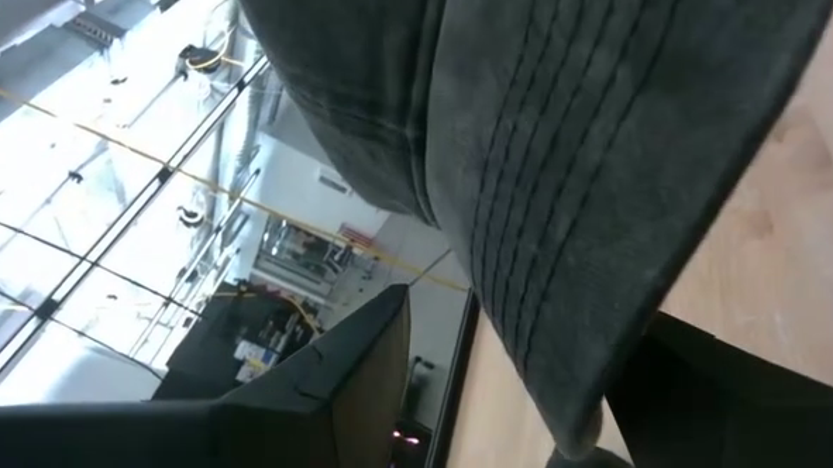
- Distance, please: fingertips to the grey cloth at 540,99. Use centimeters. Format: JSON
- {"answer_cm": 5.1}
